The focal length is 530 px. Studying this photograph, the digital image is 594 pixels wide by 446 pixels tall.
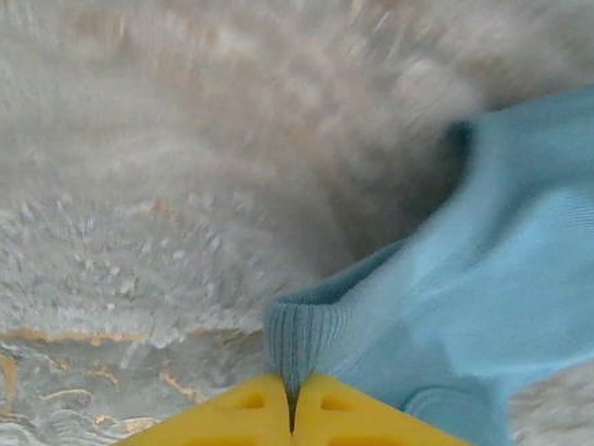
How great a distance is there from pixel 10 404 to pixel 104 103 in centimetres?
11.2

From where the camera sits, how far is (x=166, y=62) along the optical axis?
7.69 inches

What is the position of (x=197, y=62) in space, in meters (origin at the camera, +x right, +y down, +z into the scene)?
(-0.038, -0.061, 0.201)

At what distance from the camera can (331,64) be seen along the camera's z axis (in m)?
0.227

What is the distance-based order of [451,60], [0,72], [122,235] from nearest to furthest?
1. [0,72]
2. [122,235]
3. [451,60]

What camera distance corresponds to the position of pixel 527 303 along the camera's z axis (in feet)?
0.896

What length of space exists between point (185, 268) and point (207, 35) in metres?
0.091

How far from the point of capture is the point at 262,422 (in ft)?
0.243

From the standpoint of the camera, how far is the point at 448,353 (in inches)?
10.63

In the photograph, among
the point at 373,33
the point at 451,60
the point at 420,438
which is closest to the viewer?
the point at 420,438

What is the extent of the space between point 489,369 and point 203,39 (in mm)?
216

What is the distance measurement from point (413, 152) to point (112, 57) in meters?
0.141

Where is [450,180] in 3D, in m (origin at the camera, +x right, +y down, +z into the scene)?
(0.076, -0.021, 0.265)

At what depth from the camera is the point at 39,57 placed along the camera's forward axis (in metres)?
0.176

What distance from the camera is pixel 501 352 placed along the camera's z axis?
27.9 cm

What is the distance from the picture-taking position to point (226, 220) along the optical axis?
214 mm

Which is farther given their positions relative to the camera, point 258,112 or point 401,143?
point 401,143

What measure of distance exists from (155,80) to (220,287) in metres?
0.085

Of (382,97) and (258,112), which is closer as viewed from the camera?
(258,112)

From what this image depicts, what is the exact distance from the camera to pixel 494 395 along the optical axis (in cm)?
28.8

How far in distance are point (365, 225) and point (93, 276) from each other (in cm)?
11.9

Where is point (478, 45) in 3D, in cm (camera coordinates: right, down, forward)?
(9.0, -8.8, 26.2)
